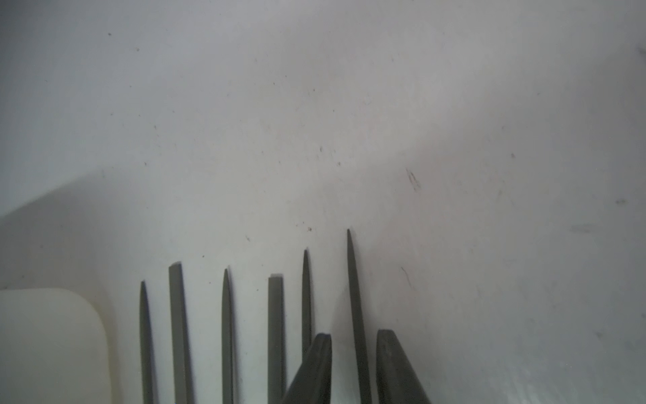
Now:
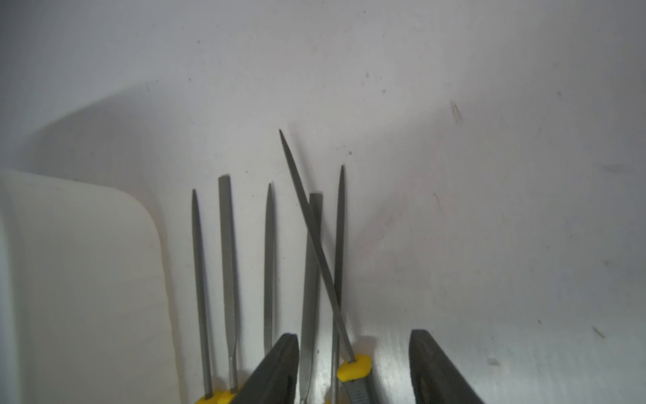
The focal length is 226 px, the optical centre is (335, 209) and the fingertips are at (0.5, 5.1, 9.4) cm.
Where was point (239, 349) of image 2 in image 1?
out of view
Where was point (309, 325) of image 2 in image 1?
out of view
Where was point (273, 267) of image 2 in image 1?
[233, 367]
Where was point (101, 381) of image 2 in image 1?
out of view
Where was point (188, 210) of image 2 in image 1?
[136, 305]
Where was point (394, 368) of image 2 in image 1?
out of view
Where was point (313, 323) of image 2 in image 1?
out of view
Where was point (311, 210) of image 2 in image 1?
[272, 297]
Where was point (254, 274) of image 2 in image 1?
[212, 375]
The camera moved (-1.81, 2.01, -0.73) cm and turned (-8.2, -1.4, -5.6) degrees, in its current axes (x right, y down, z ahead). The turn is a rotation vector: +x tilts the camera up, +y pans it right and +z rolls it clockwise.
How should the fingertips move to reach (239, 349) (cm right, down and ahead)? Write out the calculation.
In image 1: out of view, so can't triangulate
Estimated depth ≈ 13.2 cm
Right of the camera ≈ -5.7 cm
Down from the camera ≈ 7.7 cm
From the fingertips = (right, down, depth) − fingertips = (-5.7, 7.7, 13.2) − (0.5, 5.1, 9.4) = (-6.2, 2.6, 3.8) cm
Between the fingers? no
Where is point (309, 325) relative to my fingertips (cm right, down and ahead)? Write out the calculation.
In image 1: out of view, so can't triangulate
Estimated depth ≈ 12.0 cm
Right of the camera ≈ -1.4 cm
Down from the camera ≈ 5.7 cm
From the fingertips = (right, down, depth) − fingertips = (-1.4, 5.7, 12.0) − (0.5, 5.1, 9.4) = (-1.9, 0.6, 2.6) cm
Between the fingers? no
